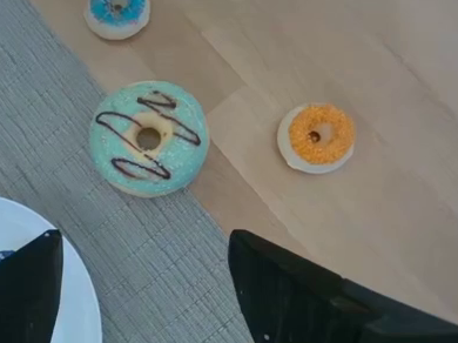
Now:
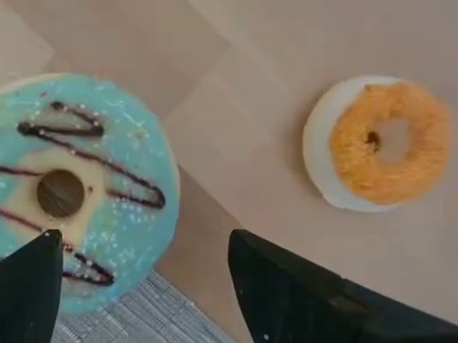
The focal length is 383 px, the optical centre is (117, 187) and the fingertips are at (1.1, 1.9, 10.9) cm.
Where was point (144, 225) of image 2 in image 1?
[188, 151]
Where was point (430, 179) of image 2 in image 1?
[339, 153]
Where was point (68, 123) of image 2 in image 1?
[160, 100]
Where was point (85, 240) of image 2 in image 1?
[159, 154]
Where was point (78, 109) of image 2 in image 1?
[165, 95]
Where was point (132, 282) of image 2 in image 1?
[179, 180]
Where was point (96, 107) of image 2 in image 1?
[174, 95]
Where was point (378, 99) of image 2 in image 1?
[314, 110]
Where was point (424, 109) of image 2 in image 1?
[337, 118]
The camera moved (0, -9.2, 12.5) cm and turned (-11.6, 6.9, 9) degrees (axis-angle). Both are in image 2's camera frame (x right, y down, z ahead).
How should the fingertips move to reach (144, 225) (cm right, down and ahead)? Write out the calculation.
In image 1: (188, 151)
Lens distortion: small
Without the rotation = (188, 151) rotated by (11.6, -6.9, -9) degrees = (130, 64)
Disparity in y = 64 − 225 = -161 px
Pixels from centre = 64 − 187 = -123 px
Depth = (focal length × move down − pixels from centre × move ahead) ÷ disparity = (383 × (-9.2) − (-123) × 12.5) ÷ (-161) = (-3523.6 − (-1537.5)) ÷ (-161) = -1986.1 ÷ (-161) = 12.3 cm
Right of the camera = (x − centre x) × depth ÷ focal length = (144 − 117) × 12.3 ÷ 383 = 0.9 cm
Down from the camera = (y − centre y) × depth ÷ focal length = (225 − 187) × 12.3 ÷ 383 = 1.2 cm
From the fingertips = (right, down, depth) − fingertips = (0.9, 1.2, 12.3) − (1.1, 1.9, 10.9) = (-0.2, -0.7, 1.4) cm
Is that point where the fingertips would close? no
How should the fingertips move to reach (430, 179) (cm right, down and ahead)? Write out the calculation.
In image 1: (339, 153)
Lens distortion: small
Without the rotation = (339, 153) rotated by (11.6, -6.9, -9) degrees = (276, 46)
Disparity in x = 276 − 430 = -154 px
Pixels from centre = 276 − 117 = 159 px
Depth = (focal length × move right − pixels from centre × move ahead) ÷ disparity = (383 × 0 − 159 × 12.5) ÷ (-154) = (0 − 1987.5) ÷ (-154) = -1987.5 ÷ (-154) = 12.9 cm
Right of the camera ≈ 10.7 cm
Down from the camera ≈ -0.3 cm
From the fingertips = (right, down, depth) − fingertips = (10.7, -0.3, 12.9) − (1.1, 1.9, 10.9) = (9.6, -2.2, 2.0) cm
Is that point where the fingertips would close? no
